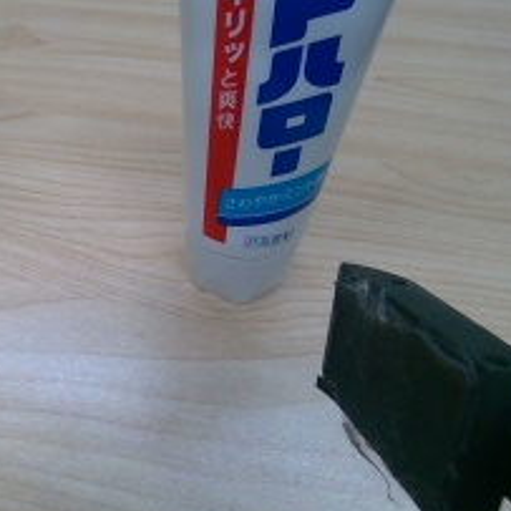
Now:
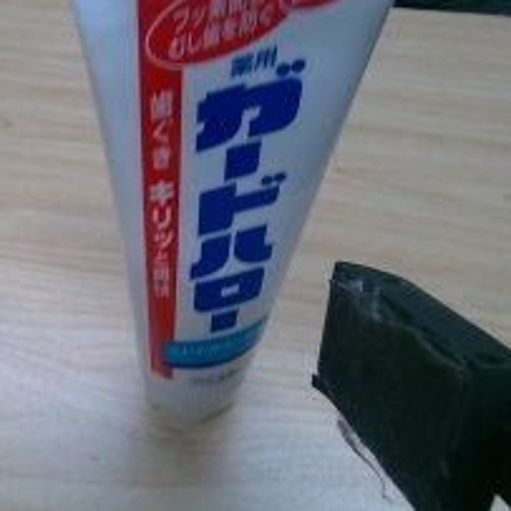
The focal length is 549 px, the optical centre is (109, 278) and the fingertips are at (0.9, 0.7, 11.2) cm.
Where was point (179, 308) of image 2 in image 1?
[242, 144]
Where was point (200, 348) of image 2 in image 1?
[258, 198]
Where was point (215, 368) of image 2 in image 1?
[271, 226]
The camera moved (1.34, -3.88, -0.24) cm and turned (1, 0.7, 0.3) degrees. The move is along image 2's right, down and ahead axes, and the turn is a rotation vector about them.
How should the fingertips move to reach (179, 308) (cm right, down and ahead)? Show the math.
Match in image 1: (242, 144)
Lens distortion: small
Without the rotation = (242, 144) rotated by (-1, -0.7, -0.3) degrees = (234, 154)
Disparity in y = 154 - 308 = -154 px
Pixels from centre = 154 - 278 = -124 px
Depth = (focal length × move down - pixels from centre × move ahead) / disparity = (549 × (-3.88) - (-124) × (-0.24)) / (-154) = (-2130.12 - 29.76) / (-154) = -2159.88 / (-154) = 14.0 cm
Right of the camera = (x - centre x) × depth / focal length = (179 - 109) × 14.0 / 549 = 1.8 cm
Down from the camera = (y - centre y) × depth / focal length = (308 - 278) × 14.0 / 549 = 0.8 cm
From the fingertips = (right, down, depth) - fingertips = (1.8, 0.8, 14.0) - (0.9, 0.7, 11.2) = (0.9, 0.1, 2.8) cm
Between the fingers? no
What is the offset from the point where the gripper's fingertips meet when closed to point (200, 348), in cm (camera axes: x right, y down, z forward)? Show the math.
Match in image 1: (258, 198)
Lens distortion: small
Without the rotation = (258, 198) rotated by (-1, -0.7, -0.3) degrees = (250, 207)
Disparity in y = 207 - 348 = -141 px
Pixels from centre = 207 - 278 = -71 px
Depth = (focal length × move down - pixels from centre × move ahead) / disparity = (549 × (-3.88) - (-71) × (-0.24)) / (-141) = (-2130.12 - 17.04) / (-141) = -2147.16 / (-141) = 15.2 cm
Right of the camera = (x - centre x) × depth / focal length = (200 - 109) × 15.2 / 549 = 2.5 cm
Down from the camera = (y - centre y) × depth / focal length = (348 - 278) × 15.2 / 549 = 1.9 cm
From the fingertips = (right, down, depth) - fingertips = (2.5, 1.9, 15.2) - (0.9, 0.7, 11.2) = (1.6, 1.2, 4.0) cm
Between the fingers? no
